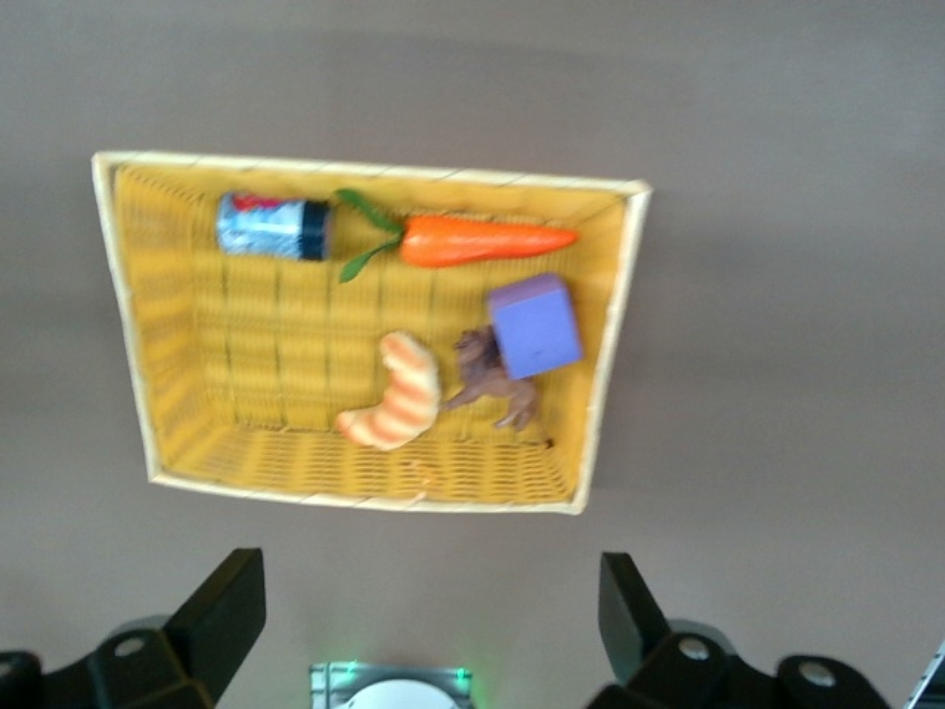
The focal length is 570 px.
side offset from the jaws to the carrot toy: Left 0.02 m.
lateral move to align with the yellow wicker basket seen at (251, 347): Left 0.19 m.
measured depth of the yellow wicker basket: 0.51 m.
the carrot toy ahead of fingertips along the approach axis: 0.30 m.
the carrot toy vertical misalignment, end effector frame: Up 0.12 m.
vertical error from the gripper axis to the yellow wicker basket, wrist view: Up 0.03 m.
